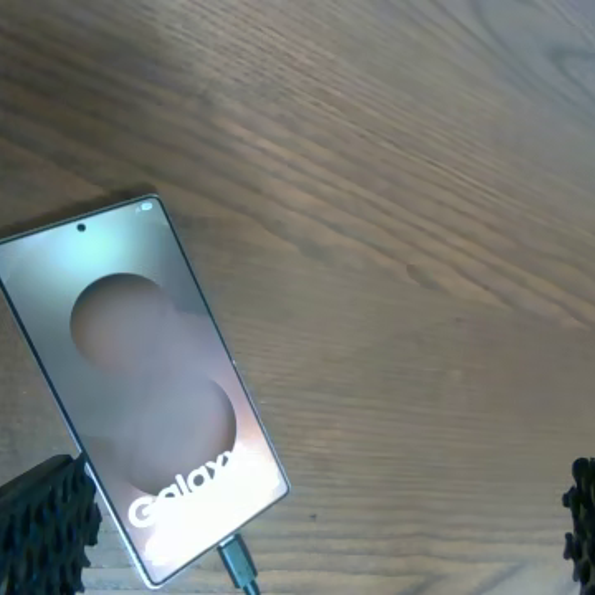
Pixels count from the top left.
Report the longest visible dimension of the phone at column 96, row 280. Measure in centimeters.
It comes to about 15.9cm.
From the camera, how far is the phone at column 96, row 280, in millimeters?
236mm, roughly.
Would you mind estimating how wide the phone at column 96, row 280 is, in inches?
3.0in, roughly.
